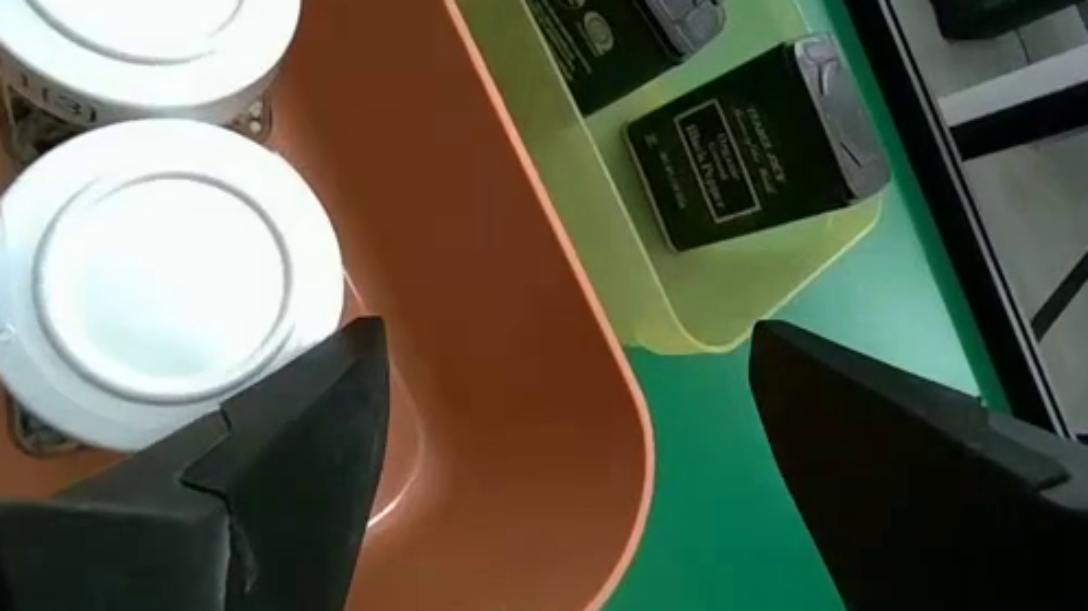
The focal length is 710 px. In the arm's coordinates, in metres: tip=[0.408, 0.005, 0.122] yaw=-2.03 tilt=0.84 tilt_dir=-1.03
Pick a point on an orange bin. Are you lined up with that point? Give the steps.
Orange bin: at (528, 268)
Spot straight below the gripper: (341, 400)
Gap right in the picture: about 0.024 m
Gap up in the picture: about 0.029 m
Picture right, in the arm's axes = (cos(yaw), sin(yaw)) = (cos(-2.03), sin(-2.03)) = (-0.443, -0.896)
Picture up, in the arm's axes = (-sin(yaw), cos(yaw)) = (0.896, -0.443)
Move = gap right * picture right + gap up * picture up = 0.024 * (-0.443, -0.896) + 0.029 * (0.896, -0.443) = (0.015, -0.034) m
New position = tip + move = (0.408, 0.005) + (0.015, -0.034) = (0.423, -0.029) m
Length of the move = sqrt(0.015^2 + (-0.034)^2) = 0.037 m
Lined up (within 0.02 m)? 0.037 >= 0.02, so no
